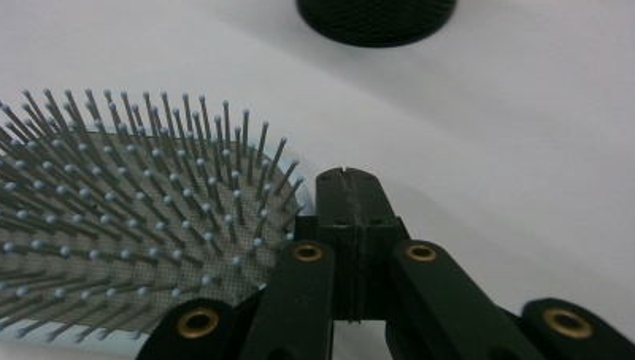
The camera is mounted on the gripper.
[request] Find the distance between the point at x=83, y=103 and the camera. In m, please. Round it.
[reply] 0.15 m from the camera.
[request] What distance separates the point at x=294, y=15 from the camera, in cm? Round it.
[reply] 18 cm from the camera.
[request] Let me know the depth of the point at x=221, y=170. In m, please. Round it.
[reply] Estimated at 0.10 m.
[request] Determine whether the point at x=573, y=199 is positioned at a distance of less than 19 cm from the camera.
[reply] yes
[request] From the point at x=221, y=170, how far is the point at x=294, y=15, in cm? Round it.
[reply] Around 11 cm, point to point.
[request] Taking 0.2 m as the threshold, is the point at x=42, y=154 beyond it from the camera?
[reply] no
